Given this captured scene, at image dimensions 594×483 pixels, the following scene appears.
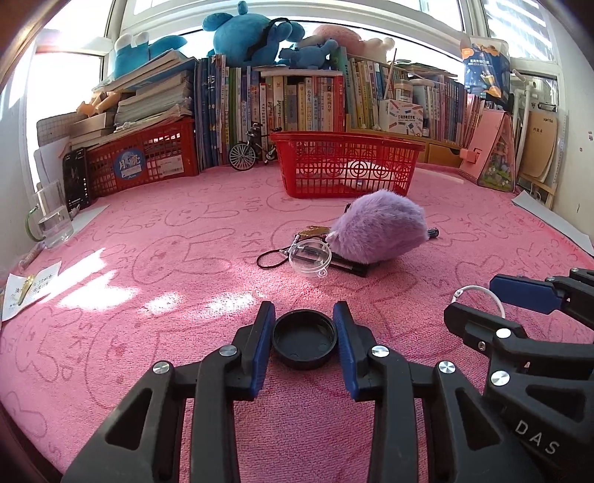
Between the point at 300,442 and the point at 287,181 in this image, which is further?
the point at 287,181

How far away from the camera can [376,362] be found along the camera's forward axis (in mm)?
73

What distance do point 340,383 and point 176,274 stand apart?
0.470 ft

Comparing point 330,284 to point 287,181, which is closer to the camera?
point 330,284

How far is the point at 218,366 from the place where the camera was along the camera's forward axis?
0.228ft

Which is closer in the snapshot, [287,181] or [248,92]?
[287,181]

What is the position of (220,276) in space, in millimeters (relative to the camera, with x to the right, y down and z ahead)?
(-60, 20, 161)

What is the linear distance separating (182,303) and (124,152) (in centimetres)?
51.5

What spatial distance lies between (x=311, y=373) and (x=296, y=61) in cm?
62.6

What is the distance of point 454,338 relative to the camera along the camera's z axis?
0.353 ft

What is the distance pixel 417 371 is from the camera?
6.9cm

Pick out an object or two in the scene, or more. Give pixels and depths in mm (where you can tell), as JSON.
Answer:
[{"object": "black round cap", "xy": [303, 343], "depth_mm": 111}, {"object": "clear plastic dome", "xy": [310, 256]}, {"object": "glass mug", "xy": [52, 219]}, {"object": "purple fluffy pouch", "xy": [378, 231], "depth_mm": 124}, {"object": "red basket", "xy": [345, 163], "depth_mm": 268}]

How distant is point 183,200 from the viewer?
0.309 m

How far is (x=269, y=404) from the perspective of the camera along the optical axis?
85mm

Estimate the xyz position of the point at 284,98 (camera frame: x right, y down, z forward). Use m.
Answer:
(-0.041, -0.365, 0.464)

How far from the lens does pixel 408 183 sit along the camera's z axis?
300 mm

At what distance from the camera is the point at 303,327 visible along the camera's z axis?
118 mm

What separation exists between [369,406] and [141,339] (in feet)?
0.433
